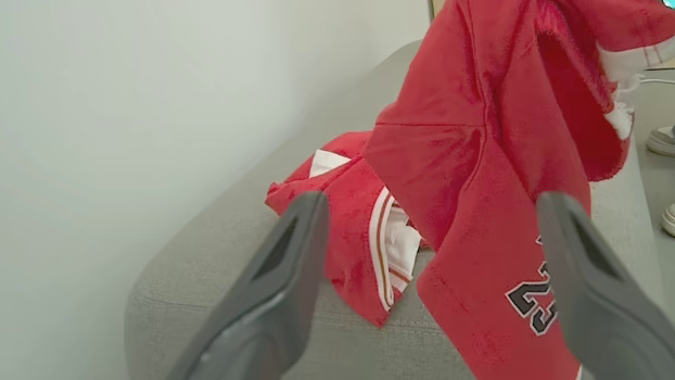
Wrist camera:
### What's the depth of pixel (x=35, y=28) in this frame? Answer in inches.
Approximately 29.1 in.

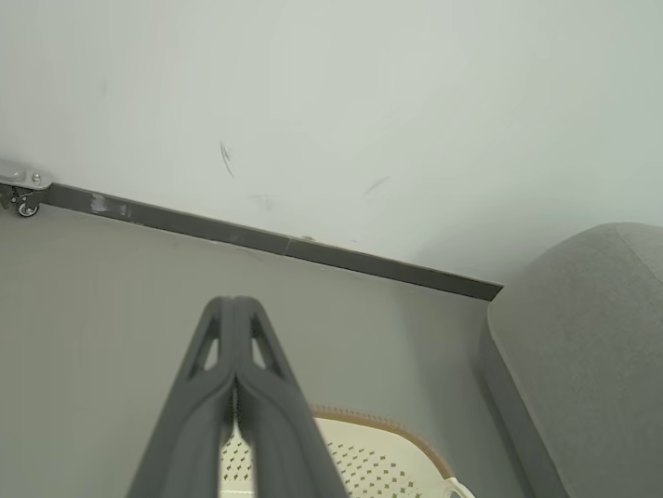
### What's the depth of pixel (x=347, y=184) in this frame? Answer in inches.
Approximately 33.6 in.

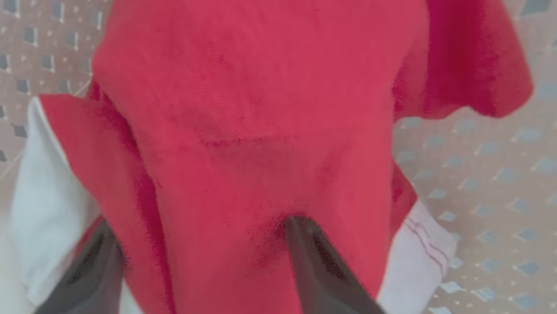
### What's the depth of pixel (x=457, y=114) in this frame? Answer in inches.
Approximately 6.3 in.

